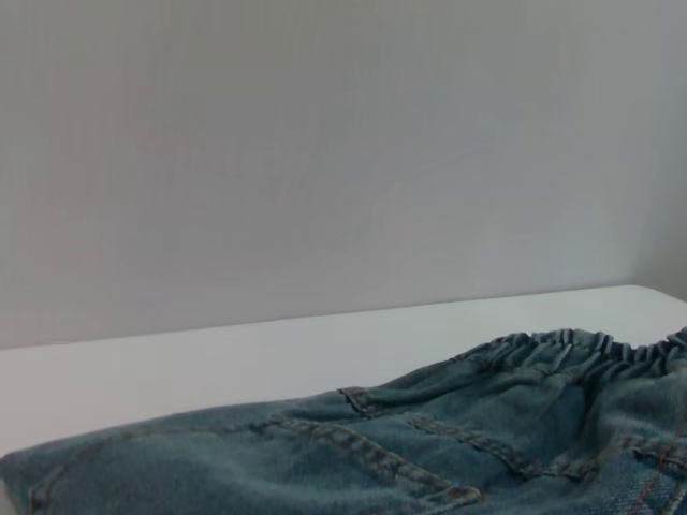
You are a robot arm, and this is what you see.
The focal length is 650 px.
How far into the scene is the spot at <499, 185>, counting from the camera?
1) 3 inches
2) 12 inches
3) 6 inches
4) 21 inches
4
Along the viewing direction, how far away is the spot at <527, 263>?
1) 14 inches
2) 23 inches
2
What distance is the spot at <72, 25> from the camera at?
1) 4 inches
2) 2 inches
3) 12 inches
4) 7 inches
3
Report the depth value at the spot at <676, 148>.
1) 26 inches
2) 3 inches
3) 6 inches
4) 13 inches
1
